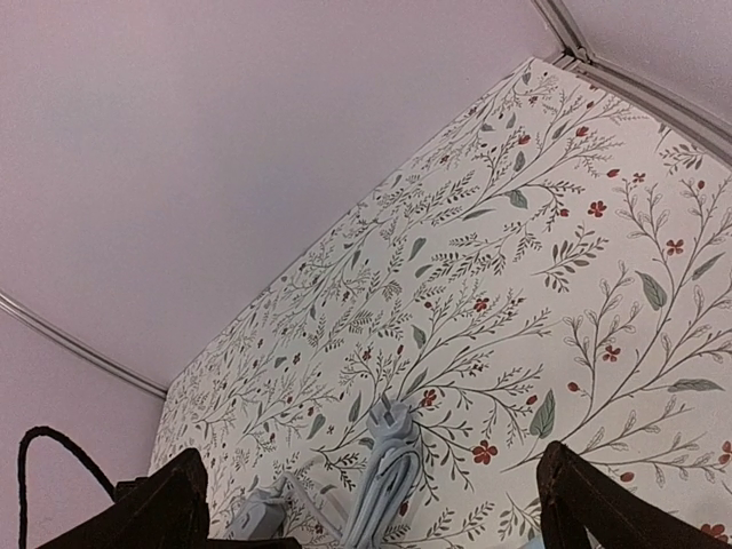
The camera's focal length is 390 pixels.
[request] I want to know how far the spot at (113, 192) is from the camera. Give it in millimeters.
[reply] 570
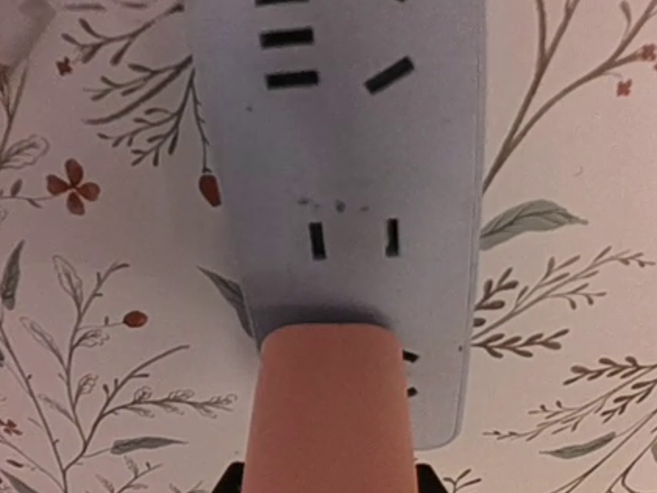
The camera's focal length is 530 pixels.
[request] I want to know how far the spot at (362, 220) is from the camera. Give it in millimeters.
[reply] 88
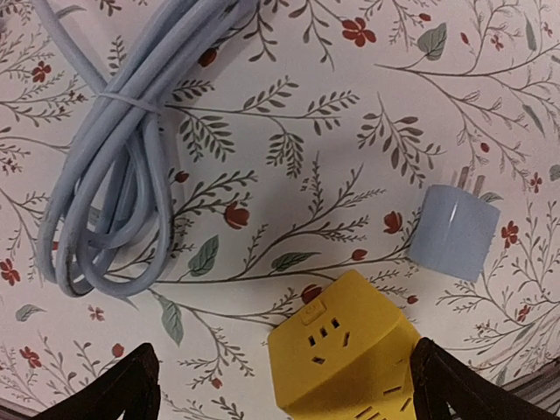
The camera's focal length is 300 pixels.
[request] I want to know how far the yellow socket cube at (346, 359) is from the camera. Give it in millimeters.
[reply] 95
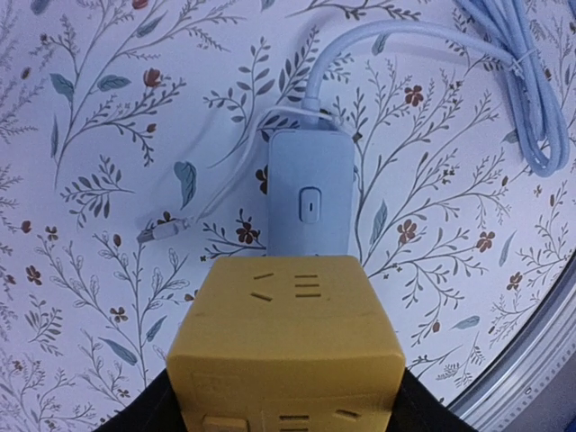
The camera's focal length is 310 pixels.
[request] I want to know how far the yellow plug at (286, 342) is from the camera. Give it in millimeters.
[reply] 67
